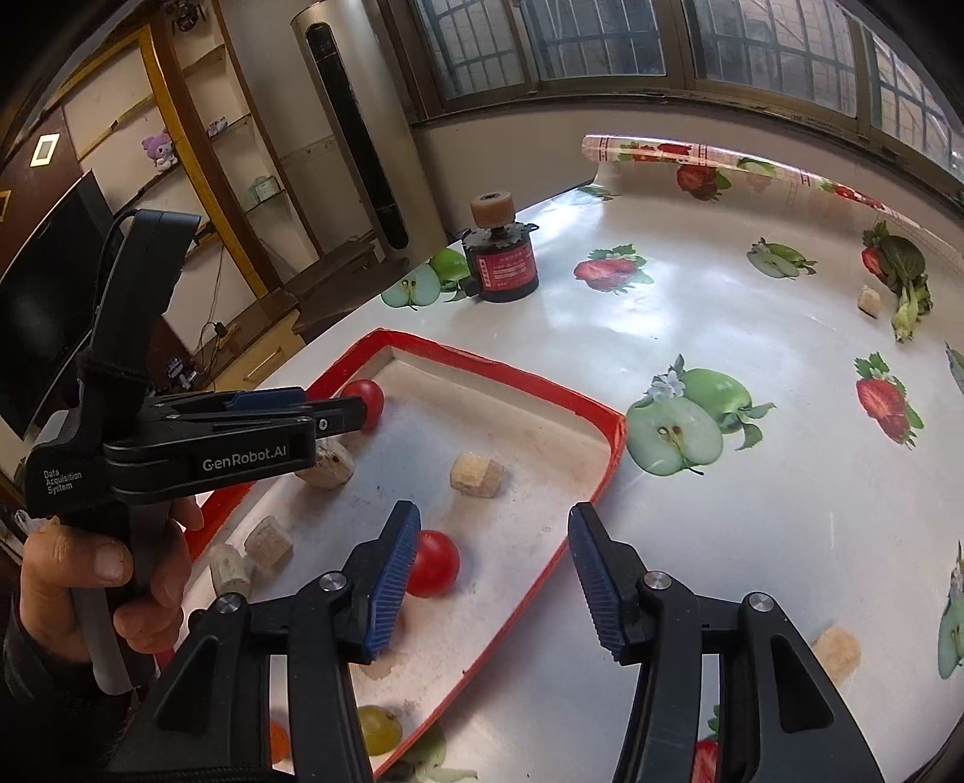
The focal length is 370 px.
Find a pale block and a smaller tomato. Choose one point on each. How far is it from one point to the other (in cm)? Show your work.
Pale block: pixel (473, 474), depth ≈ 17.9 cm
Smaller tomato: pixel (437, 564), depth ≈ 15.3 cm
Difference across the image ≈ 4.0 cm
Depth difference = 17.9 - 15.3 = 2.6 cm
Total distance = √(difference across the image² + depth difference²) = √(4.0² + 2.6²) = 4.8 cm
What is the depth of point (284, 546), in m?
0.190
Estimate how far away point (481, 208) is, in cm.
25.4
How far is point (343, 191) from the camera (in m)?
1.659
